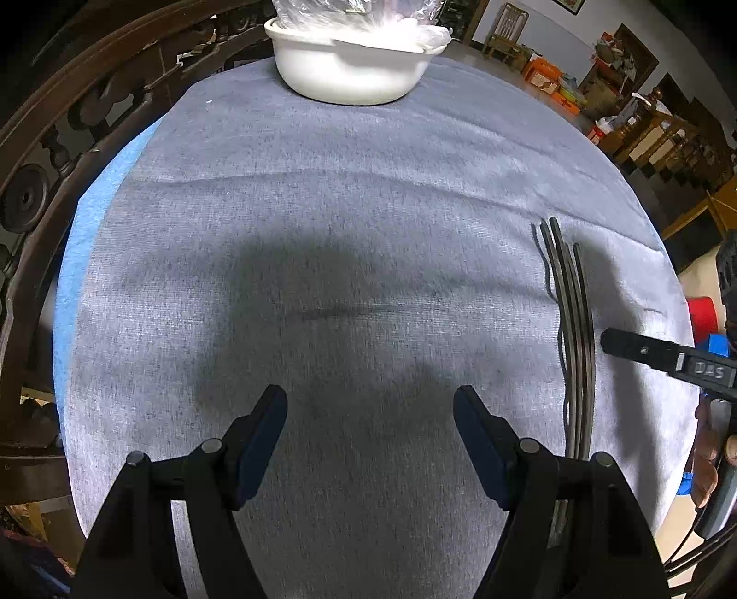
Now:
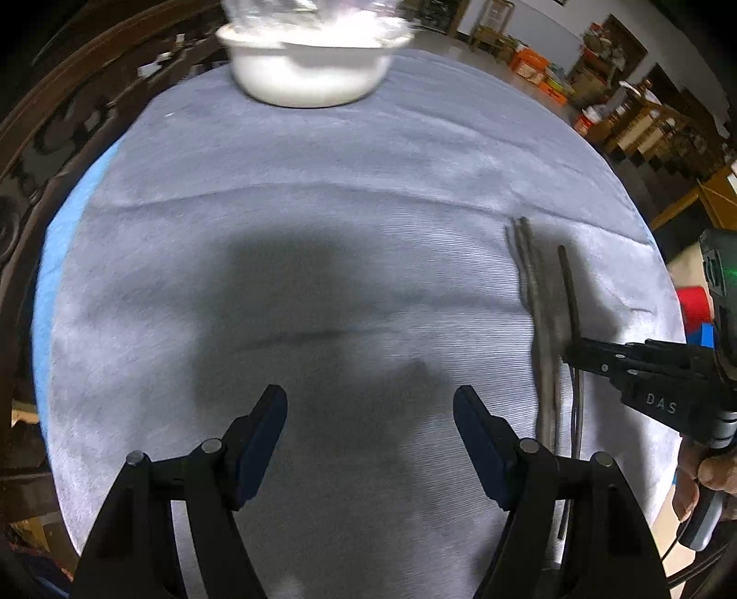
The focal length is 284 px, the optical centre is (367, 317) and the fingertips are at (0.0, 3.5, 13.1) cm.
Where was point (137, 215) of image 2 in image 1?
[180, 191]
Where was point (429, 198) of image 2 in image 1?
[465, 194]
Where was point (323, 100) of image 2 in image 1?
[364, 98]
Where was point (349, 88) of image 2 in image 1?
[391, 88]
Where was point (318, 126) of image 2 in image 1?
[359, 121]
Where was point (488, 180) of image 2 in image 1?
[514, 181]
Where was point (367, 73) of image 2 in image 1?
[407, 76]
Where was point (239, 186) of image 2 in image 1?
[286, 170]
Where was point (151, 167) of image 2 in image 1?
[192, 147]
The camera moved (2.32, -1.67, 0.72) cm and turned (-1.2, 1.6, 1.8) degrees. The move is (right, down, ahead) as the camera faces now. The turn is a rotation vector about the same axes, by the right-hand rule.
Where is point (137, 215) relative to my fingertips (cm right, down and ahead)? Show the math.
In image 1: (180, 191)
Lens distortion: large, but it mostly cancels out here
With the camera's turn undone = (180, 191) rotated by (1.2, -1.6, -1.8) degrees = (162, 188)
Shift in y = 188 - 215 = -27 px
Pixels from centre = 188 - 317 = -129 px
Depth = (focal length · move down - pixels from centre · move ahead) / shift = (284 · (-1.67) - (-129) · 0.72) / (-27) = (-474.28 - (-92.88)) / (-27) = -381.4 / (-27) = 14.1 cm
Right of the camera ≈ -16.3 cm
Down from the camera ≈ -7.2 cm
From the fingertips = (right, down, depth) - fingertips = (-16.3, -7.2, 14.1) - (0.0, 3.5, 13.1) = (-16.3, -10.7, 1.0) cm
Between the fingers? no
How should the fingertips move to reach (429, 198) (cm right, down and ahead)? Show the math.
In image 1: (465, 194)
Lens distortion: too large to triangulate
Depth ≈ 19.7 cm
Right of the camera ≈ 4.7 cm
Down from the camera ≈ -8.9 cm
From the fingertips = (right, down, depth) - fingertips = (4.7, -8.9, 19.7) - (0.0, 3.5, 13.1) = (4.7, -12.4, 6.6) cm
Between the fingers? no
